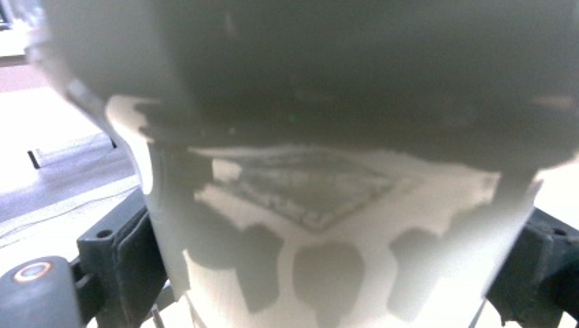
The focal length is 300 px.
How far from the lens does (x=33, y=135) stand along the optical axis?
1218mm

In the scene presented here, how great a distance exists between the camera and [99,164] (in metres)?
1.810

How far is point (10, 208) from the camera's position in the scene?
4.723 feet

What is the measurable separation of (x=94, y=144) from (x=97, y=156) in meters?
0.212

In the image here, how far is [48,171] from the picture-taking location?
1.730 metres

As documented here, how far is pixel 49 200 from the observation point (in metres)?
1.502

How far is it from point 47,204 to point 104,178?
0.946ft

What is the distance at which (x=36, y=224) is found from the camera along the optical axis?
4.409 ft

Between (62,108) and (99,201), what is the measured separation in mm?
493

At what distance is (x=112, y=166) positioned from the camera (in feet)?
5.907

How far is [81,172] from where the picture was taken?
1.726m

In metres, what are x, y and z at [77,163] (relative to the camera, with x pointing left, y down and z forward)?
(1.313, -0.006, 1.818)

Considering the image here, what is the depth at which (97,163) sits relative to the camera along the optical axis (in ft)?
5.972

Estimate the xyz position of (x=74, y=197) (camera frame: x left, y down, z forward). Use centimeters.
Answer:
(111.2, 17.1, 151.9)

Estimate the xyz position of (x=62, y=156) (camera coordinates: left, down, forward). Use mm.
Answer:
(1466, -50, 1893)
